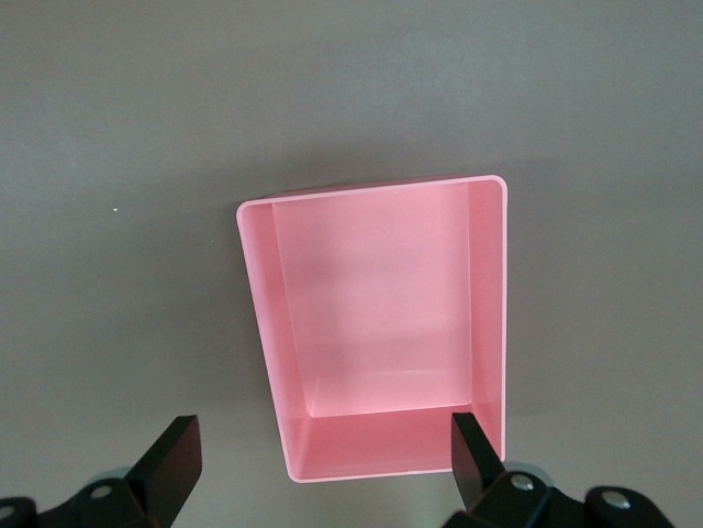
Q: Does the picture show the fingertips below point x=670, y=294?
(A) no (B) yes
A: B
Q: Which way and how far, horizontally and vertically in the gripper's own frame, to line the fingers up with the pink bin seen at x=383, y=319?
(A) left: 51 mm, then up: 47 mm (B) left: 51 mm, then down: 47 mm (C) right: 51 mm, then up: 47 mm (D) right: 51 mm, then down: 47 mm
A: D
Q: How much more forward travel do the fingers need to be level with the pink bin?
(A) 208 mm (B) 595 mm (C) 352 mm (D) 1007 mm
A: C
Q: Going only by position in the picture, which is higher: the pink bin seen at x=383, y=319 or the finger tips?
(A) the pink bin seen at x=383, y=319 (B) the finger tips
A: A
